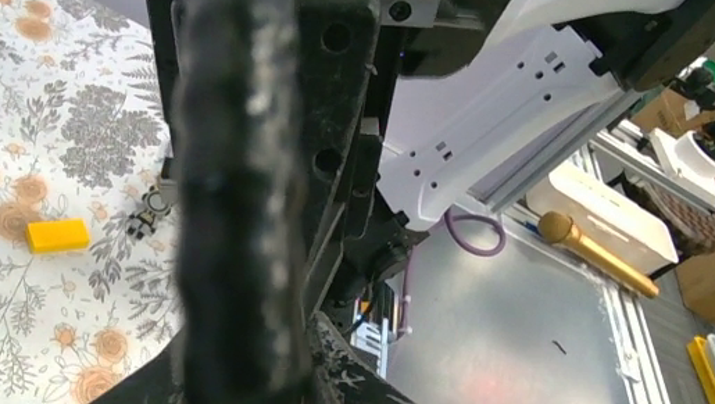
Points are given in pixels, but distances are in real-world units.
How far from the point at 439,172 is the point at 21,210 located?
37.2cm

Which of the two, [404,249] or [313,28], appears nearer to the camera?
[313,28]

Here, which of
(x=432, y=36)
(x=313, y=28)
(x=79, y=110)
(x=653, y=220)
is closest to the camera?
(x=313, y=28)

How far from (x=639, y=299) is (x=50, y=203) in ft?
2.964

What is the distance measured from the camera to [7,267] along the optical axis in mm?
462

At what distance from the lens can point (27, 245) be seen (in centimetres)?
48.4

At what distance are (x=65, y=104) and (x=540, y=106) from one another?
0.467 metres

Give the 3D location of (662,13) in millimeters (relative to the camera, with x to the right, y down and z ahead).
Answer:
(197, -122, 431)

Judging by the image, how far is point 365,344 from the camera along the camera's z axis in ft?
2.065

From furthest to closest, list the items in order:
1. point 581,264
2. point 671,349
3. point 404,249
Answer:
point 671,349 > point 581,264 > point 404,249

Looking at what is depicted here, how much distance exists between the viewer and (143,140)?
64.1 cm

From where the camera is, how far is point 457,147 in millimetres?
521

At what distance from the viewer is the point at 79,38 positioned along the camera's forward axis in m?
0.688

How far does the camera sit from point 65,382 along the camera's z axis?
43.1 cm

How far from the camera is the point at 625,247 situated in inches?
40.06

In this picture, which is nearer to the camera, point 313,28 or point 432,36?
point 313,28

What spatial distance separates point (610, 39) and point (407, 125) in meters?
0.439

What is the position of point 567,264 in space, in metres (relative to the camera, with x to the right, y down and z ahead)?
(0.317, 0.098, 0.967)

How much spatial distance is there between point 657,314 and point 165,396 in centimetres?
316.0

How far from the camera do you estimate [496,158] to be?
1.710 ft

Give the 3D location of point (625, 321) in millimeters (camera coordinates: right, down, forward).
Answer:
(399, 182, 953)

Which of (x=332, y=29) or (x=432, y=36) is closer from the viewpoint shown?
(x=332, y=29)

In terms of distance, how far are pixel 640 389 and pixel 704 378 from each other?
2.165m
